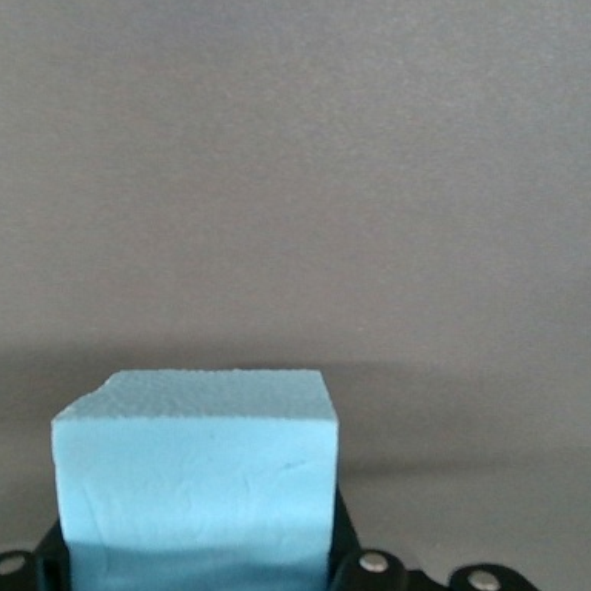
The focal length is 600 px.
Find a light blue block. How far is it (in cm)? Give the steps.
Location: (196, 474)
Endpoints: (62, 522), (331, 522)
Size in the image = 331 − 62 = 269 px
Actual size ≈ 5.3 cm
Distance from the camera = focal length × actual size / size in the image = 600 × 5.3 / 269 = 11.8 cm
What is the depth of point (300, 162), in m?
0.202
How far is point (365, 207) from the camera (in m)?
0.203
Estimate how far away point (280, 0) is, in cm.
19.4
